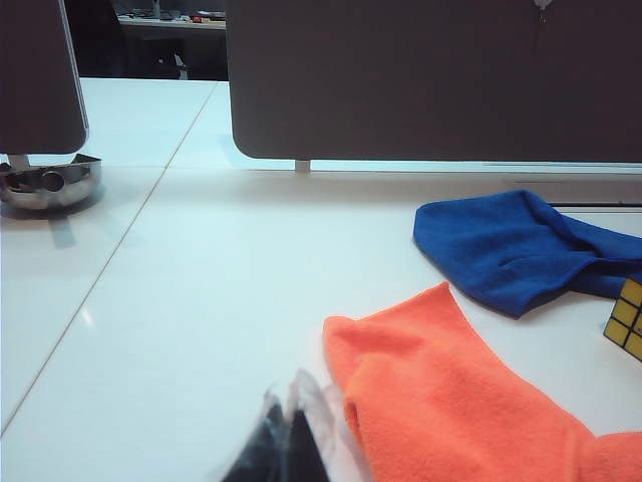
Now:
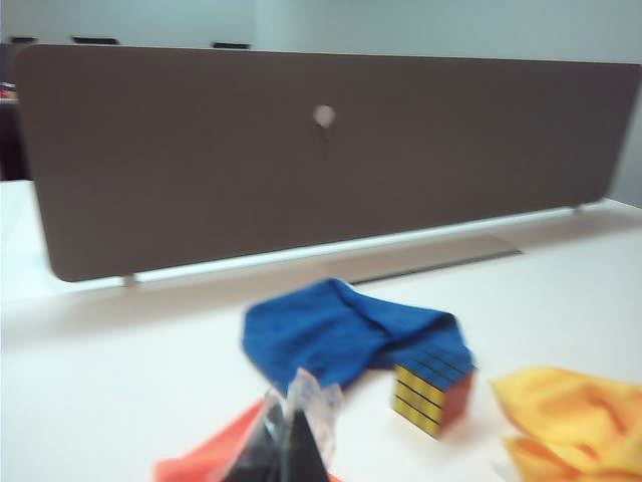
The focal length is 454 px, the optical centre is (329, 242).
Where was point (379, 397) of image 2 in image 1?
[584, 319]
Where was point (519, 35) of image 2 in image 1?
out of view
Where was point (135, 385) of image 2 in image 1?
[306, 252]
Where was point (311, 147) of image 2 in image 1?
[523, 34]
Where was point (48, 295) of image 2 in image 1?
[229, 168]
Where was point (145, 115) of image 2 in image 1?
out of view
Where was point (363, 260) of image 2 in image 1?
[558, 184]
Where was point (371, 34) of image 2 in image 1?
out of view
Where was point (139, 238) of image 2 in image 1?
[319, 121]
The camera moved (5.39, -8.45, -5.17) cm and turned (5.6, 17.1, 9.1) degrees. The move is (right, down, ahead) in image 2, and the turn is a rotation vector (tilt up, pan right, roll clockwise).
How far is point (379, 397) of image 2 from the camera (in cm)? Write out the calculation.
Same point in image 1: (584, 319)
Lens distortion: small
With the camera's turn undone = (584, 319) rotated by (-5.6, -17.1, -9.1) degrees = (441, 327)
Shift in y = 327 - 397 = -70 px
Pixels from centre = 327 - 242 = 85 px
Depth = (focal length * move down - pixels from centre * move ahead) / shift = (454 * (-8.45) - 85 * (-5.17)) / (-70) = (-3836.3 - (-439.45)) / (-70) = -3396.85 / (-70) = 48.5 cm
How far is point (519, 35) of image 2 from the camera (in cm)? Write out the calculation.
Same point in image 1: out of view, so can't triangulate
Depth by eye ~ 143.6 cm
